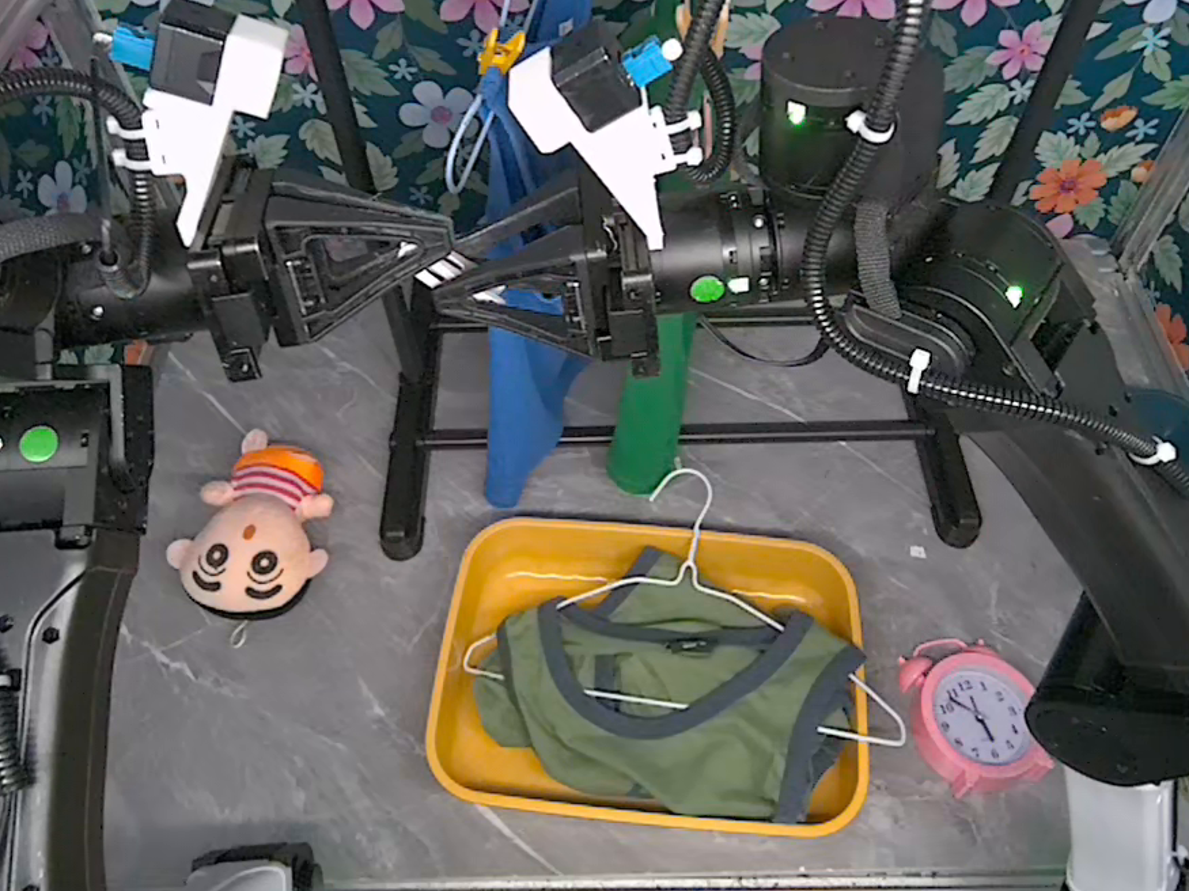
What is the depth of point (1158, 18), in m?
1.029
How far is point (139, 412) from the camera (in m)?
0.445
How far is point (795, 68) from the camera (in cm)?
39.1
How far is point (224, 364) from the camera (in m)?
0.420
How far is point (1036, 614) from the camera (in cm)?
93.2
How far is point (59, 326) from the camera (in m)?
0.399
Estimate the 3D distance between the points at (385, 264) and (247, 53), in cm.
11.0
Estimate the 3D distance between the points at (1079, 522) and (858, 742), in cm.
42.4
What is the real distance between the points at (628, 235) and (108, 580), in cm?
26.8
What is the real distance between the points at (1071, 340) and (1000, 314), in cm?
4.6
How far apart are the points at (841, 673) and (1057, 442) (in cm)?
46.9
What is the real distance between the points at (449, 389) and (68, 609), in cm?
70.0
